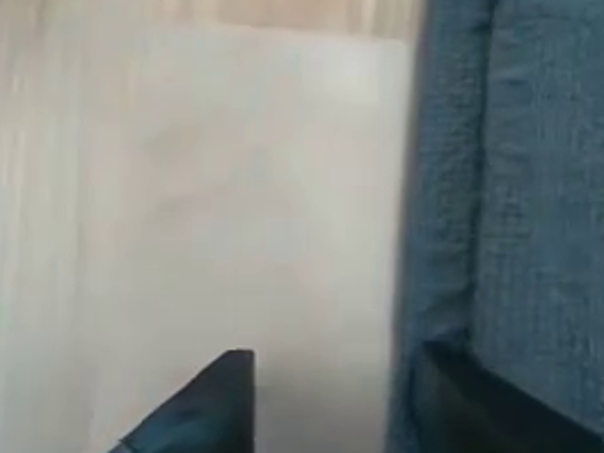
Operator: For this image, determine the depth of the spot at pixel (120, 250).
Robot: 0.109 m
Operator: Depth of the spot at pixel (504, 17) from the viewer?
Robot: 0.116 m
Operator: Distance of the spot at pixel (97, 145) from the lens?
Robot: 0.112 m
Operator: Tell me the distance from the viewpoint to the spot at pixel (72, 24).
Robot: 0.116 m
